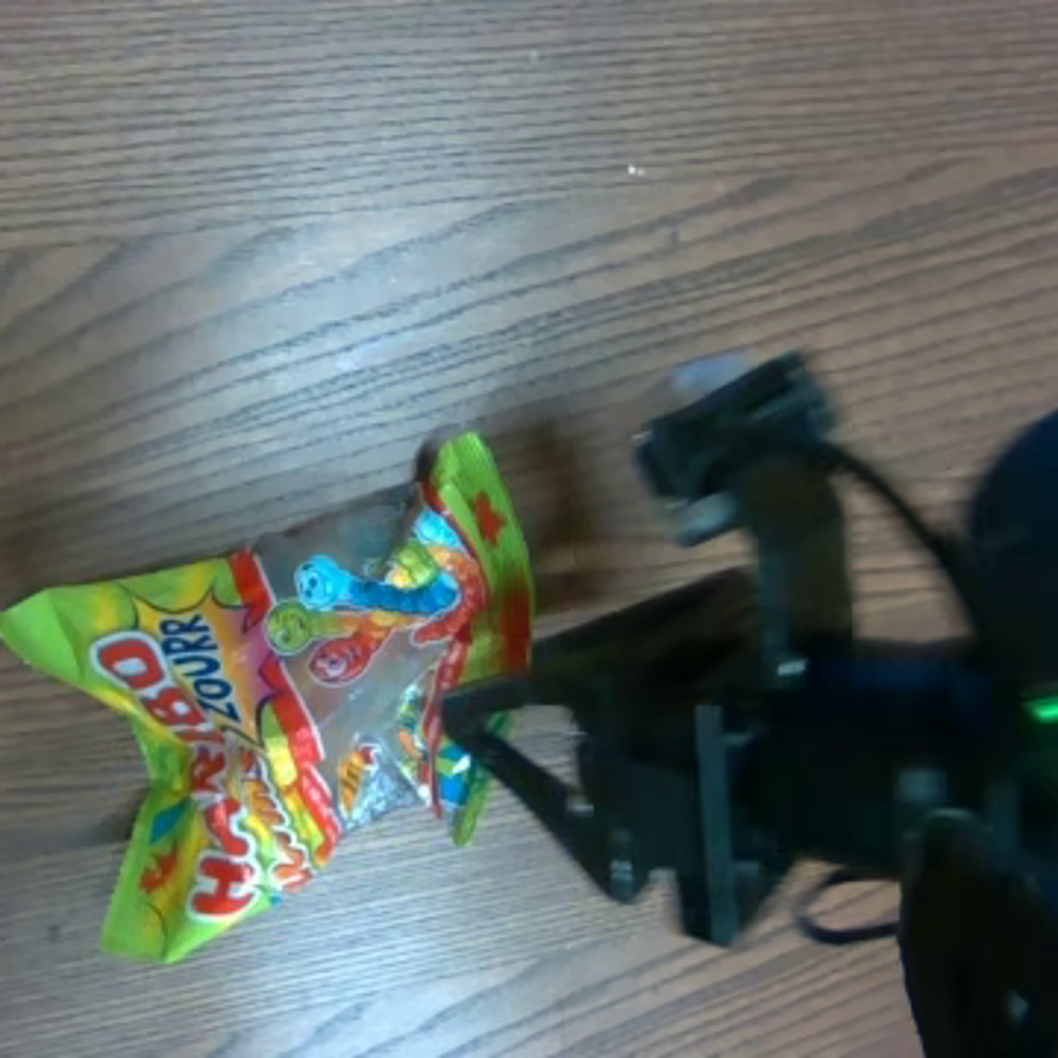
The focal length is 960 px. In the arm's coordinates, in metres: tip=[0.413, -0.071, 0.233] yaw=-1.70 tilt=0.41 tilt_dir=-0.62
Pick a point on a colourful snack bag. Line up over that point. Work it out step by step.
Colourful snack bag: pixel (274, 656)
Spot straight below the gripper: (250, 574)
Gap right in the picture ≈ 0.006 m
Gap up in the picture ≈ -0.023 m
Picture right, in the arm's axes = (cos(yaw), sin(yaw)) = (cos(-1.70), sin(-1.70)) = (-0.129, -0.992)
Picture up, in the arm's axes = (-sin(yaw), cos(yaw)) = (0.992, -0.129)
Move = gap right × picture right + gap up × picture up = 0.006 × (-0.129, -0.992) + (-0.023) × (0.992, -0.129) = (-0.024, -0.003) m
New position = tip + move = (0.413, -0.071) + (-0.024, -0.003) = (0.389, -0.074) m
Distance to move = √((-0.024)² + (-0.003)²) = 0.024 m
Already lined up (within 0.02 m)? 0.024 ≥ 0.02, so no
